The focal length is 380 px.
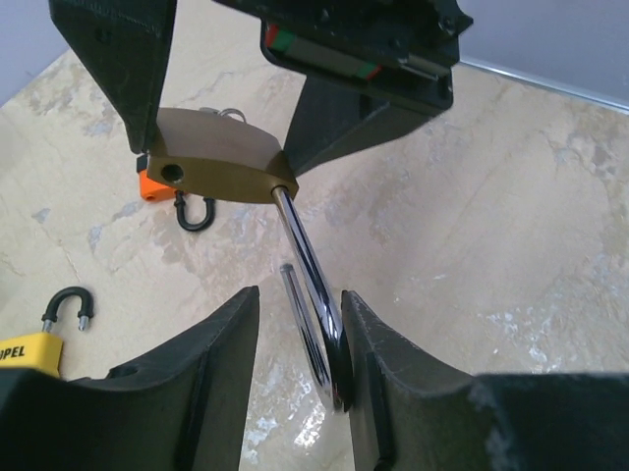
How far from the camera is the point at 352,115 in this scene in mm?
125

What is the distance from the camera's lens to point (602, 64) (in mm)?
347

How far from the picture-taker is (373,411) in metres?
0.070

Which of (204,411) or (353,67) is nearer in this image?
(204,411)

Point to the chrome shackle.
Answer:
(311, 285)

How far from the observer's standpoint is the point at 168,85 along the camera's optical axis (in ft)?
1.389

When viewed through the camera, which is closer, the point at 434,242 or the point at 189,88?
the point at 434,242

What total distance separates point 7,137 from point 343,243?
1.328ft

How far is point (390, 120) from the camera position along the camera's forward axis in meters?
0.121

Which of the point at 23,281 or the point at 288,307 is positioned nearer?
the point at 288,307

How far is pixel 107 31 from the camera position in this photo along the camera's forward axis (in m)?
0.085

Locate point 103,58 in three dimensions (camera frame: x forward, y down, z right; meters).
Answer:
(0.093, -0.044, -0.053)

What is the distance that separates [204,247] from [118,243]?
3.26 inches

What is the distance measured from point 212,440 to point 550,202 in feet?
0.995

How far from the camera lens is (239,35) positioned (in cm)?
44.5

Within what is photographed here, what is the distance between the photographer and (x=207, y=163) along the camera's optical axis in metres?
0.136

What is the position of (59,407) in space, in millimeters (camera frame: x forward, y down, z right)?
(38, 17, -26)

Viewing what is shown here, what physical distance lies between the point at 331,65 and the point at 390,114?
0.091 ft

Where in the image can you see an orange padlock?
(157, 187)
